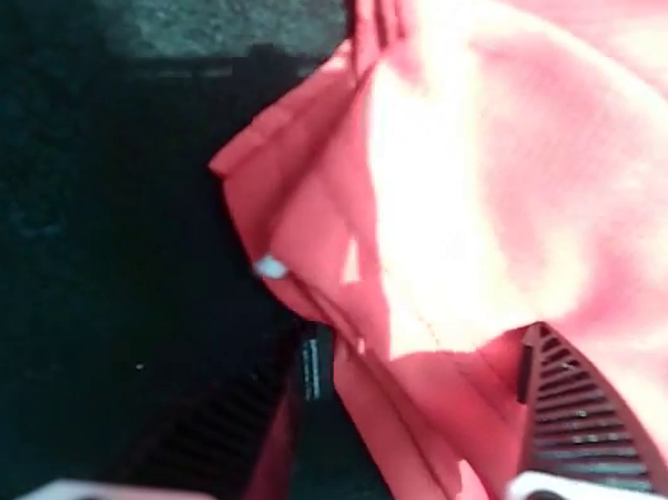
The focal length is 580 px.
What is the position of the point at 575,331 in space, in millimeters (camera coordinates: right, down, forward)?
(55, 19, 131)

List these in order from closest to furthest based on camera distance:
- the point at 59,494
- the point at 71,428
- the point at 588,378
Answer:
1. the point at 59,494
2. the point at 588,378
3. the point at 71,428

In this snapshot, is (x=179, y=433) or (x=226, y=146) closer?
(x=179, y=433)

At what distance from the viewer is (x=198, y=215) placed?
0.417ft

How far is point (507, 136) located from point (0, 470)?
172 mm

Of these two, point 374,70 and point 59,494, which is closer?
point 59,494

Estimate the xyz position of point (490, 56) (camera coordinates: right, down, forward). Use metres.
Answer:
(0.030, -0.037, 0.108)

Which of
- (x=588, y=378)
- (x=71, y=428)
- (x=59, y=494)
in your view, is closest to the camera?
(x=59, y=494)

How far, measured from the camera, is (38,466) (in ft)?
0.571

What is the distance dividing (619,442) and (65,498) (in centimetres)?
7.8

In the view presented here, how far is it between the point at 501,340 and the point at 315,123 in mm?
67

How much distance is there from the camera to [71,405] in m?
0.160

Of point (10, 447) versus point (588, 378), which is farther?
point (10, 447)

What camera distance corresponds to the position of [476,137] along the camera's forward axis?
0.115 m

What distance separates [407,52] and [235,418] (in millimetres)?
72

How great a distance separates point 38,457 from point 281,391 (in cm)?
10.8

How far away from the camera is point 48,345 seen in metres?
0.149

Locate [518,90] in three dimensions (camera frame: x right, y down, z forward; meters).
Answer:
(0.036, -0.031, 0.110)

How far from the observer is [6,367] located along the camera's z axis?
15.4 centimetres

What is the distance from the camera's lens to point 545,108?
0.110 m

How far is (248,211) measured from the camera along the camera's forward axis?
12.5cm

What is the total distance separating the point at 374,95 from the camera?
111 mm

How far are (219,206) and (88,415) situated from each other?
7.7cm
